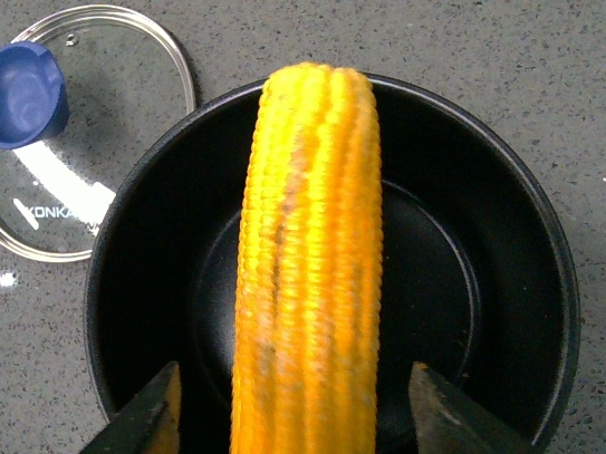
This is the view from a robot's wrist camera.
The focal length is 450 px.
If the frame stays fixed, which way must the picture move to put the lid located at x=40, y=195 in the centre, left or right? right
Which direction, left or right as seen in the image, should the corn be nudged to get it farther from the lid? right
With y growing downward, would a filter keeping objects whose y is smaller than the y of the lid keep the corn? no
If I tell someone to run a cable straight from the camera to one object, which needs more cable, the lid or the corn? the lid
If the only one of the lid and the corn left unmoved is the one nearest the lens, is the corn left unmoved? yes
